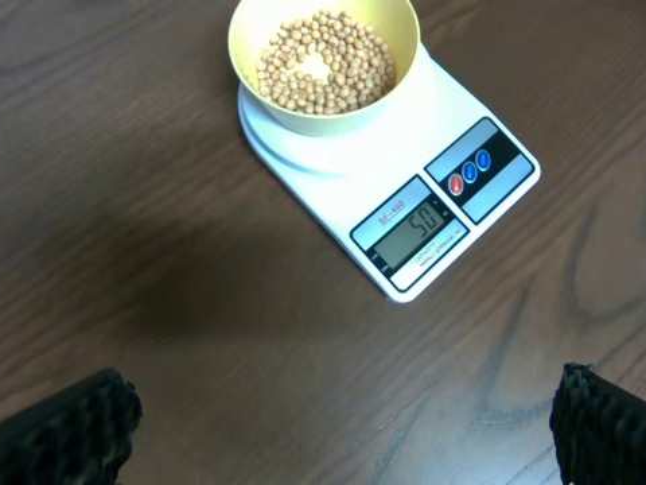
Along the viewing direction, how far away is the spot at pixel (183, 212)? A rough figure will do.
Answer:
Approx. 33 cm.
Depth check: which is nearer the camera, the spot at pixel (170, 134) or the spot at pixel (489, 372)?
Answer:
The spot at pixel (489, 372).
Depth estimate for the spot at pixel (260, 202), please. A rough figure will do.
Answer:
Approx. 33 cm.
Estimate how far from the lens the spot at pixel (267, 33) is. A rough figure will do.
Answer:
Approx. 30 cm.
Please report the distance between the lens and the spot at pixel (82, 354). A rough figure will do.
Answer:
Approx. 30 cm.
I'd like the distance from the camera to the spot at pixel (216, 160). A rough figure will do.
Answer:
Approx. 34 cm.
